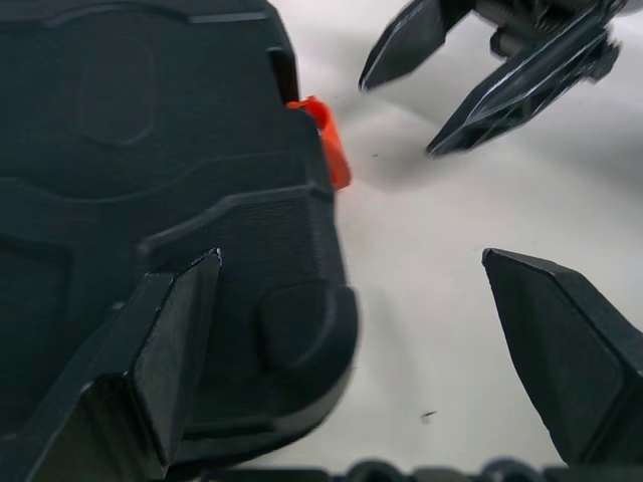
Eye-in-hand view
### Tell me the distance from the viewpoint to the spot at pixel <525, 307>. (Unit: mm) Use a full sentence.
The range from the camera to the spot at pixel <525, 307> is 85 mm.

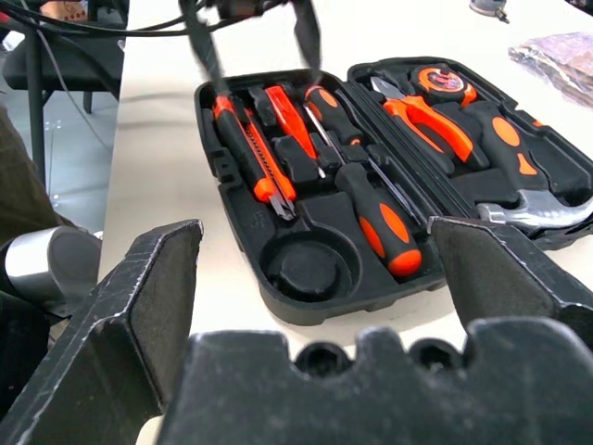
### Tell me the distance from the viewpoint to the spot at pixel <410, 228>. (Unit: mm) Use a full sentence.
The range from the camera to the spot at pixel <410, 228> is 245 mm.

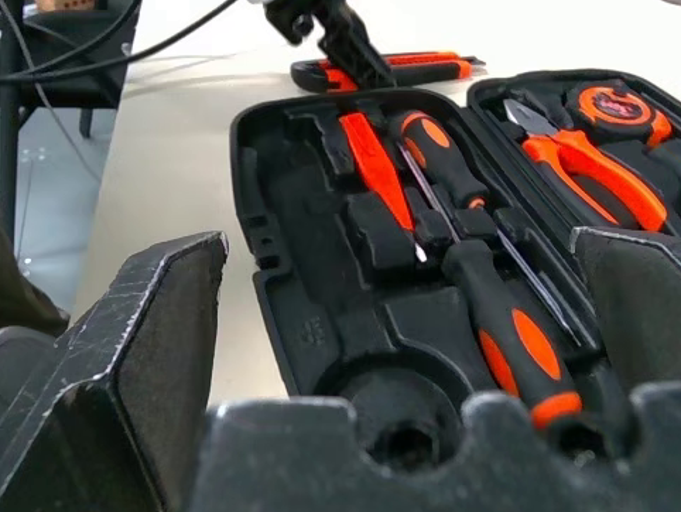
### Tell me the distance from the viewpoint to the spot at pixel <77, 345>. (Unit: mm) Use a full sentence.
The range from the camera to the spot at pixel <77, 345> is 61 mm.

